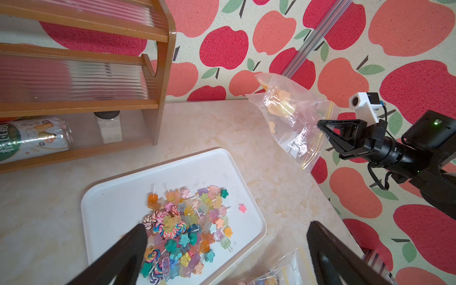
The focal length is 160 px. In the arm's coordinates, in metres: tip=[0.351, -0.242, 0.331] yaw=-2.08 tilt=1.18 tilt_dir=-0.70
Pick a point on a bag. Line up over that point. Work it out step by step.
Bag: pixel (283, 111)
Where the gripper would land: (162, 261)
Gap right in the picture: about 0.178 m
Gap up in the picture: about 0.249 m
Picture right, in the arm's axes = (cos(yaw), sin(yaw)) = (cos(-2.08), sin(-2.08)) = (-0.487, -0.873)
Picture up, in the arm's axes = (-sin(yaw), cos(yaw)) = (0.873, -0.487)
Move = gap right * picture right + gap up * picture up = 0.178 * (-0.487, -0.873) + 0.249 * (0.873, -0.487) = (0.131, -0.277) m
Target = tip + move = (0.351, -0.242) + (0.131, -0.277) = (0.482, -0.519) m
Distance to move = sqrt(0.131^2 + (-0.277)^2) = 0.306 m
Lined up before the move (within 0.02 m)? 0.306 >= 0.02, so no
